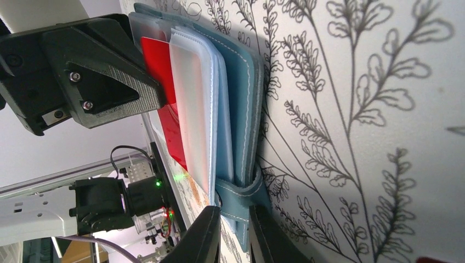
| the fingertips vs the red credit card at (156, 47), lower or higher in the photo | lower |
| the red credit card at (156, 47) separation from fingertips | 10 cm |
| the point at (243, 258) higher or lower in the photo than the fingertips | lower |
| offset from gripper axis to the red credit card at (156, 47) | left by 5 cm, up by 6 cm |
